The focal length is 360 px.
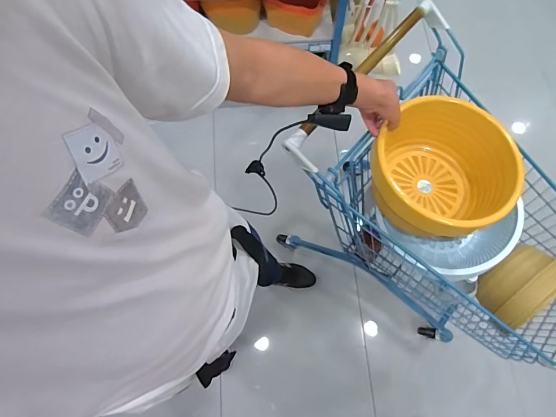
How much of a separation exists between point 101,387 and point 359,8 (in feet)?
4.70

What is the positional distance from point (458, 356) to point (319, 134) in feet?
3.42

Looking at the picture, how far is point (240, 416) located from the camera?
4.407 ft

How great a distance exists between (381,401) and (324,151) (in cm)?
100.8

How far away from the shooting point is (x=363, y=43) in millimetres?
1545

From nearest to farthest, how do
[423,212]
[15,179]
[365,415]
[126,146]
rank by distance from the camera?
[15,179], [126,146], [423,212], [365,415]

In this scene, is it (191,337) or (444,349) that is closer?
(191,337)

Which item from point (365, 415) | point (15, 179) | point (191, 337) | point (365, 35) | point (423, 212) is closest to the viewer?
point (15, 179)

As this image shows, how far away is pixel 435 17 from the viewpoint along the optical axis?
0.78 m

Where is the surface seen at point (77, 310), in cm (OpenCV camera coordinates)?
(-15.0, 7.7, 28.0)

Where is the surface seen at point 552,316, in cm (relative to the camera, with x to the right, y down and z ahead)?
(73.8, 29.0, 89.9)

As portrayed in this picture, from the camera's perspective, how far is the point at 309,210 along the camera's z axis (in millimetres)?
1536

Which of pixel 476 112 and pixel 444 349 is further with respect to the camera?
pixel 444 349

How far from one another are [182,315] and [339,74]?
0.41 meters

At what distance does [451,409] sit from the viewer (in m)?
1.31

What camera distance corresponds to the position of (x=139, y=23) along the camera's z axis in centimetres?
26.1

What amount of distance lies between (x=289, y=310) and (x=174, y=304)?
1.16 meters

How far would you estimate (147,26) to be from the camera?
0.27m

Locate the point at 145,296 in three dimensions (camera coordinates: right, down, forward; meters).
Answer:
(-0.120, 0.081, 0.335)

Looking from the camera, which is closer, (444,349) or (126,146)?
(126,146)

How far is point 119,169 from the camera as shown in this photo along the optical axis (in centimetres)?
27.4

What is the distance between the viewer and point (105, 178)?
0.861 ft

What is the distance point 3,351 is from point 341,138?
127.6 centimetres
